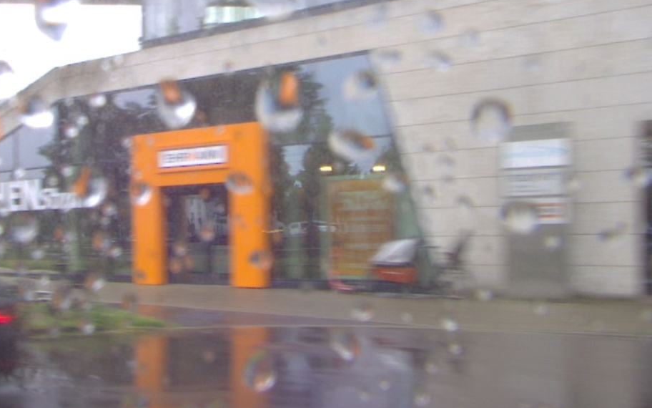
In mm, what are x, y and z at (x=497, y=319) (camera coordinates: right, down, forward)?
(2925, 1951, 12819)

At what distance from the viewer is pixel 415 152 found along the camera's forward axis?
1659 centimetres

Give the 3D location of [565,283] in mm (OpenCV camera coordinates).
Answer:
(4603, 1522, 14664)

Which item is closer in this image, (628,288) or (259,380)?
(628,288)

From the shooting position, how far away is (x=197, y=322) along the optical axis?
493 inches

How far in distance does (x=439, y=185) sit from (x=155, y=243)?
7.70m

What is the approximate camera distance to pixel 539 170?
48.8ft

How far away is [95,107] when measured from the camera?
36.5 meters

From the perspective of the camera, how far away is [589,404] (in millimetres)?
14959

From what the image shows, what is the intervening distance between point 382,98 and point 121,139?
16857mm

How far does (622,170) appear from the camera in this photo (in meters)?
15.0

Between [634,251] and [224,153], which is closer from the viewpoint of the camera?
[634,251]

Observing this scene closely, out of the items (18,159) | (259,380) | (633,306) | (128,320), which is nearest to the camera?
(128,320)

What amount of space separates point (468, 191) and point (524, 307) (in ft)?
9.65

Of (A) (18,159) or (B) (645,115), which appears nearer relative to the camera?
(B) (645,115)

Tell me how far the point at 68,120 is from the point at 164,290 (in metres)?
22.0

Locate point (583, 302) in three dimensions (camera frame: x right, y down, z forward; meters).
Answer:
(5.02, 1.91, 14.94)

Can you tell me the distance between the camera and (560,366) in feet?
47.5

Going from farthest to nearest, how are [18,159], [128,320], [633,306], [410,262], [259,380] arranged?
[18,159], [259,380], [410,262], [633,306], [128,320]

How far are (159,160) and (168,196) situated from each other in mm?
1071

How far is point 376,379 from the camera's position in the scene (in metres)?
7.86

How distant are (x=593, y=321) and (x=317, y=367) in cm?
616

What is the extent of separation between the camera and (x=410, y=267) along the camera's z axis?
15.4 metres
